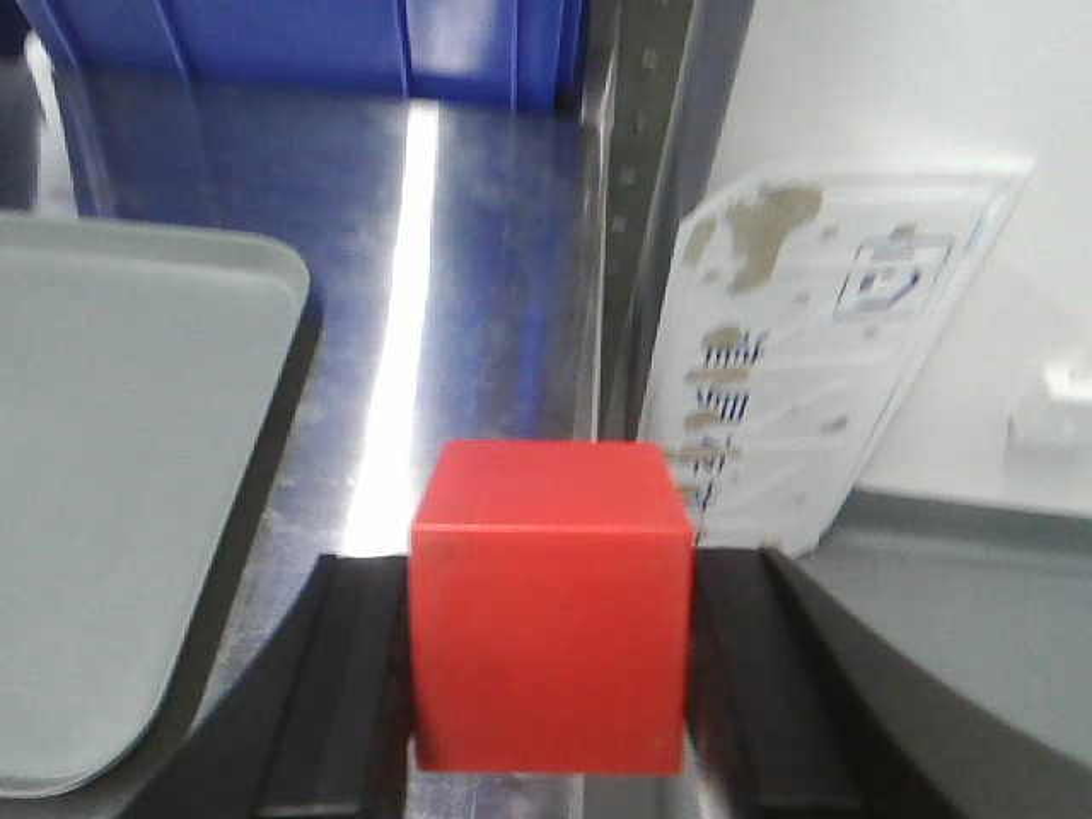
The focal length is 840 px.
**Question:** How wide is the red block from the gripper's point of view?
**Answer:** 3.3 centimetres

